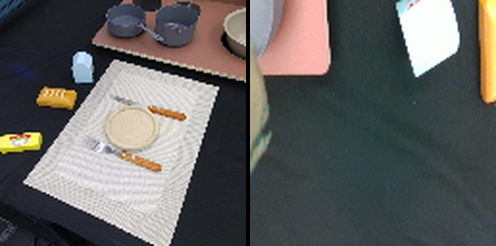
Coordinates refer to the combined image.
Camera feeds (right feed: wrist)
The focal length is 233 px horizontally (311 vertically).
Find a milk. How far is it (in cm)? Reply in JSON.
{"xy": [429, 33], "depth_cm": 23.5}
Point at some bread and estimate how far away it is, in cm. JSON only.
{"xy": [489, 52], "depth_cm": 29.1}
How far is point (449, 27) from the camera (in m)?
0.233
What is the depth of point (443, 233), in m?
0.396
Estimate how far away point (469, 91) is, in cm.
31.7
